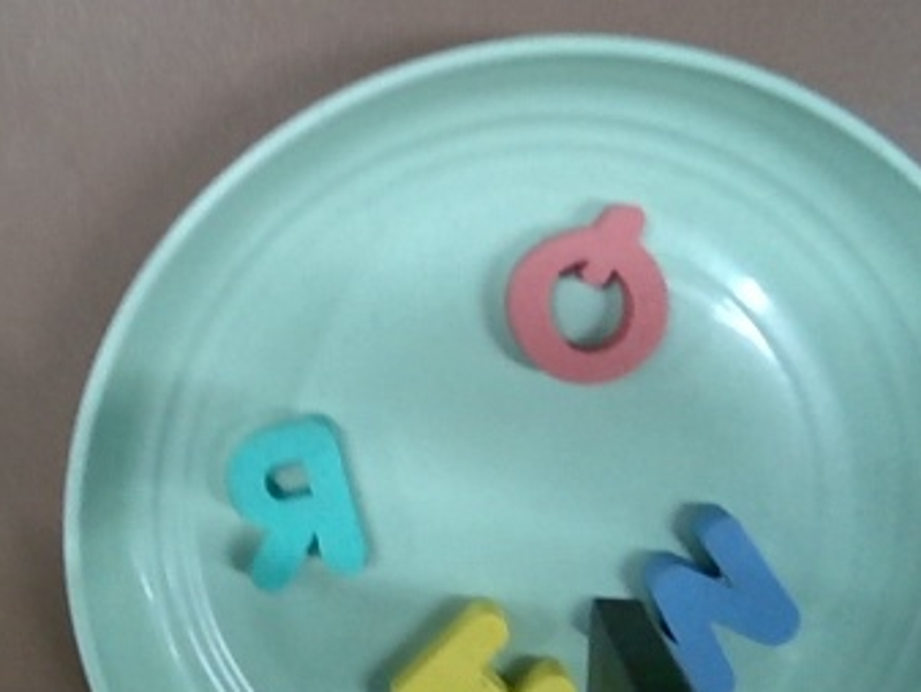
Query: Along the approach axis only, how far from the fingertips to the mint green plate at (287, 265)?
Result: Approximately 6.2 centimeters
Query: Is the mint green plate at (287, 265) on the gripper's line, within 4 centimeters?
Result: No
